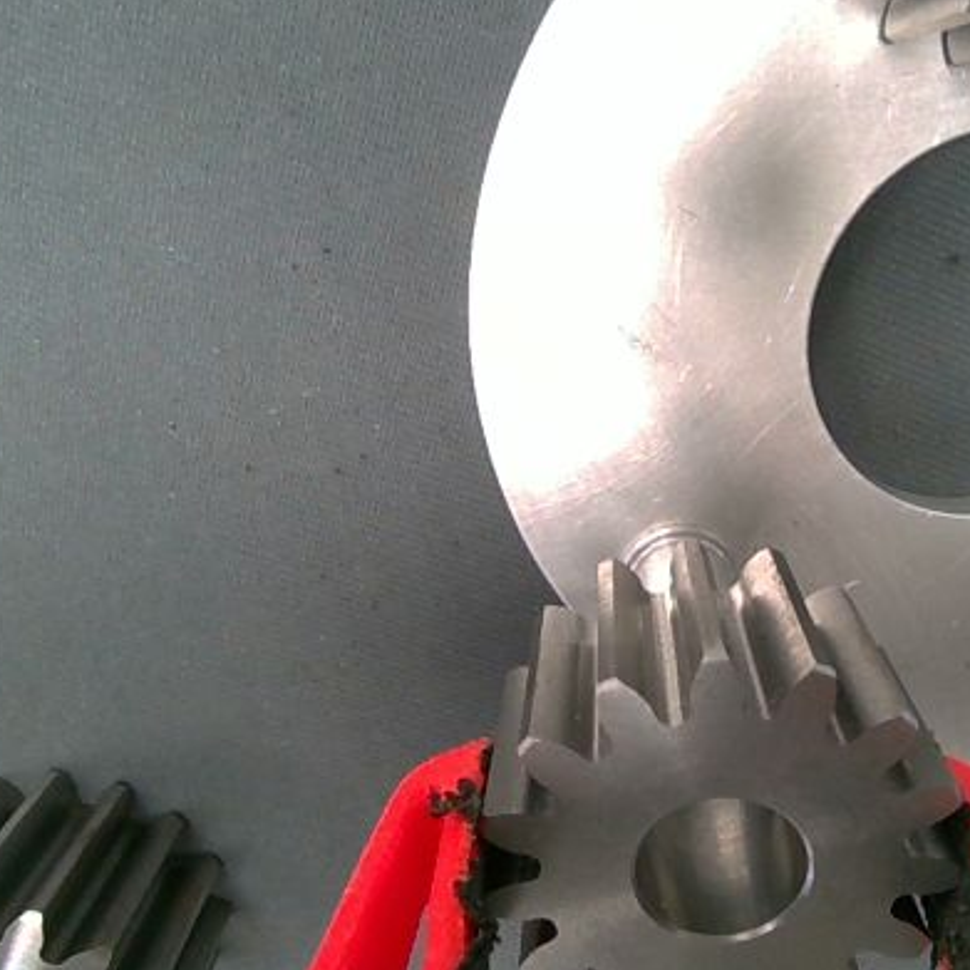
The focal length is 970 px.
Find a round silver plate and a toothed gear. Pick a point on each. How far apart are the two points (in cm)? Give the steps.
Round silver plate: pixel (710, 105), depth ≈ 11.6 cm
Toothed gear: pixel (723, 782), depth ≈ 8.0 cm
Gap in the image plane ≈ 7.3 cm
Depth gap = 11.6 − 8.0 = 3.6 cm
Total distance = √(gap in the image plane² + depth gap²) = √(7.3² + 3.6²) = 8.1 cm
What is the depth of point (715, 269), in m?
0.123
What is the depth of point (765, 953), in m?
0.087
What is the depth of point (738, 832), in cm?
9.1
